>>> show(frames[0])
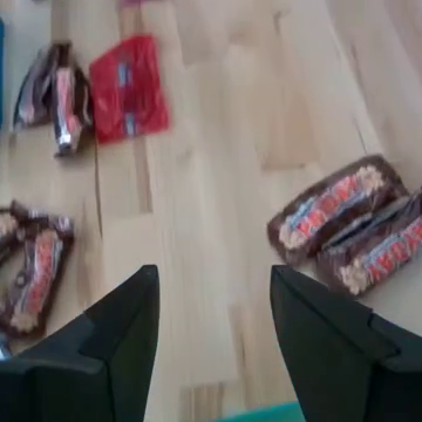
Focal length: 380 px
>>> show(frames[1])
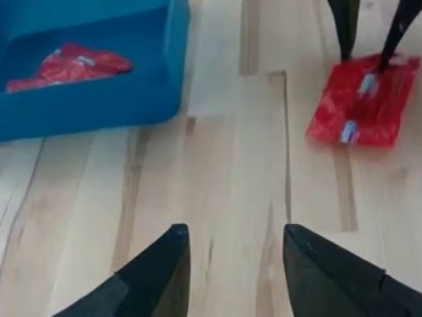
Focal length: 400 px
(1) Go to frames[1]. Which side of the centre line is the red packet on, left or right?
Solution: right
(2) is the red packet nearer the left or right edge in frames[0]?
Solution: left
